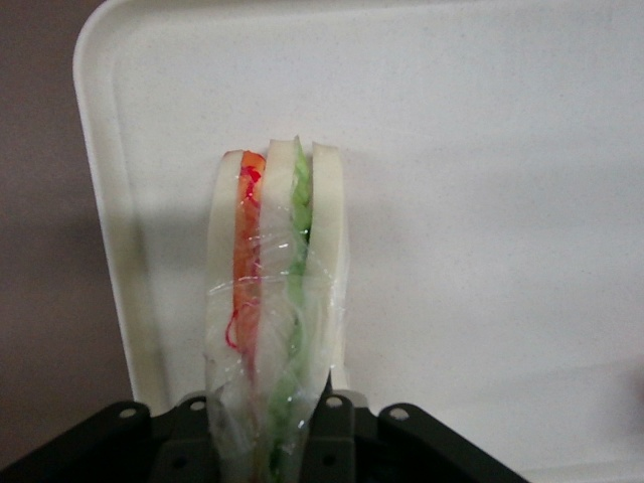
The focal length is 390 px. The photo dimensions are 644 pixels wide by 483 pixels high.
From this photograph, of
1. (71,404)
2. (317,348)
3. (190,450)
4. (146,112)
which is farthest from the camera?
(71,404)

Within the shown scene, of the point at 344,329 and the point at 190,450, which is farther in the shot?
the point at 344,329

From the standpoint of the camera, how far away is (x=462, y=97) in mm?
178

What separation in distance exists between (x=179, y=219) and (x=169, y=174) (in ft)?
0.069

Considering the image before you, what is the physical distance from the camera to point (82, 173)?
0.588ft

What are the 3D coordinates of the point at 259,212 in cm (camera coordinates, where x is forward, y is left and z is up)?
(14.0, 2.4, 1.2)

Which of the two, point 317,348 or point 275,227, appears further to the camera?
point 275,227

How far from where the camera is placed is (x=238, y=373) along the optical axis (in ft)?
0.346

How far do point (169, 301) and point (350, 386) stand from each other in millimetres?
100

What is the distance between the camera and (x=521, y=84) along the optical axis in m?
0.178

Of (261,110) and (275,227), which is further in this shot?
(261,110)

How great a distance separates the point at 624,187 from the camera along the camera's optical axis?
187mm

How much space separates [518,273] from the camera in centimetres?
19.2

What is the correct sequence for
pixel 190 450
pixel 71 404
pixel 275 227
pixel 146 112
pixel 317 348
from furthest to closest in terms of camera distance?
pixel 71 404, pixel 146 112, pixel 275 227, pixel 317 348, pixel 190 450

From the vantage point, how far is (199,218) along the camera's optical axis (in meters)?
0.182

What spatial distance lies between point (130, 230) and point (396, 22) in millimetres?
154

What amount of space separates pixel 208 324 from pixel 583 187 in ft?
0.593

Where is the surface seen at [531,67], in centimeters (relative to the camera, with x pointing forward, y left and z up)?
(17.7, -9.5, 8.2)

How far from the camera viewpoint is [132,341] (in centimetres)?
18.6

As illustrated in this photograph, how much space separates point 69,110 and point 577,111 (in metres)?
0.232

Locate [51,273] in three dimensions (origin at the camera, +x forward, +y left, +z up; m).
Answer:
(0.186, 0.131, -0.013)

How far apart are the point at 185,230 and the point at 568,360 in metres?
0.203

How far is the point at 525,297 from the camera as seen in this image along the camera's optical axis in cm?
19.4
